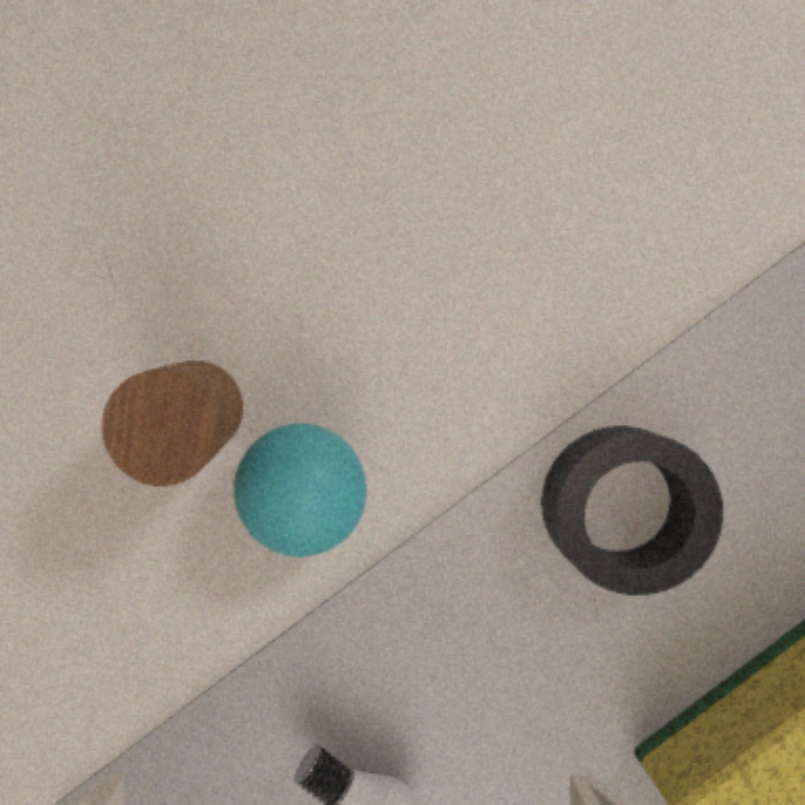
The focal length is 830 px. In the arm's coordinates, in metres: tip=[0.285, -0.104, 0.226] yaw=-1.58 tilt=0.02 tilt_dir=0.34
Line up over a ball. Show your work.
Ball: pixel (300, 489)
Where the gripper would land: (344, 576)
Offset right in the picture ≈ -0.012 m
Offset up in the picture ≈ 0.037 m
Picture right, in the arm's axes = (cos(yaw), sin(yaw)) = (cos(-1.58), sin(-1.58)) = (-0.009, -1.000)
Picture up, in the arm's axes = (-sin(yaw), cos(yaw)) = (1.000, -0.009)
Move = offset right * picture right + offset up * picture up = -0.012 * (-0.009, -1.000) + 0.037 * (1.000, -0.009) = (0.037, 0.012) m
Target = tip + move = (0.285, -0.104) + (0.037, 0.012) = (0.322, -0.092) m
Length of the move = sqrt(0.037^2 + 0.012^2) = 0.039 m
Already lined up (within 0.02 m)? 0.039 >= 0.02, so no
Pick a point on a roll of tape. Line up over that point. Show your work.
Roll of tape: pixel (673, 537)
Where the gripper would land: (344, 576)
Offset right in the picture ≈ 0.100 m
Offset up in the picture ≈ 0.015 m
Picture right, in the arm's axes = (cos(yaw), sin(yaw)) = (cos(-1.58), sin(-1.58)) = (-0.009, -1.000)
Picture up, in the arm's axes = (-sin(yaw), cos(yaw)) = (1.000, -0.009)
Move = offset right * picture right + offset up * picture up = 0.100 * (-0.009, -1.000) + 0.015 * (1.000, -0.009) = (0.014, -0.100) m
Target = tip + move = (0.285, -0.104) + (0.014, -0.100) = (0.299, -0.204) m
Length of the move = sqrt(0.014^2 + (-0.100)^2) = 0.101 m
Already lined up (within 0.02 m)? 0.101 >= 0.02, so no
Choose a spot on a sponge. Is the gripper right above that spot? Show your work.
Sponge: pixel (766, 726)
Where the gripper would land: (344, 576)
Offset right in the picture ≈ 0.120 m
Offset up in the picture ≈ -0.035 m
Picture right, in the arm's axes = (cos(yaw), sin(yaw)) = (cos(-1.58), sin(-1.58)) = (-0.009, -1.000)
Picture up, in the arm's axes = (-sin(yaw), cos(yaw)) = (1.000, -0.009)
Move = offset right * picture right + offset up * picture up = 0.120 * (-0.009, -1.000) + (-0.035) * (1.000, -0.009) = (-0.036, -0.120) m
Target = tip + move = (0.285, -0.104) + (-0.036, -0.120) = (0.249, -0.224) m
Length of the move = sqrt((-0.036)^2 + (-0.120)^2) = 0.125 m
Lined up (within 0.02 m)? 0.125 >= 0.02, so no
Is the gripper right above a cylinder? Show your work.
Cylinder: pixel (170, 422)
Where the gripper would land: (344, 576)
Offset right in the picture ≈ -0.045 m
Offset up in the picture ≈ 0.058 m
Picture right, in the arm's axes = (cos(yaw), sin(yaw)) = (cos(-1.58), sin(-1.58)) = (-0.009, -1.000)
Picture up, in the arm's axes = (-sin(yaw), cos(yaw)) = (1.000, -0.009)
Move = offset right * picture right + offset up * picture up = -0.045 * (-0.009, -1.000) + 0.058 * (1.000, -0.009) = (0.058, 0.044) m
Target = tip + move = (0.285, -0.104) + (0.058, 0.044) = (0.343, -0.060) m
Length of the move = sqrt(0.058^2 + 0.044^2) = 0.073 m
Lined up (within 0.02 m)? 0.073 >= 0.02, so no
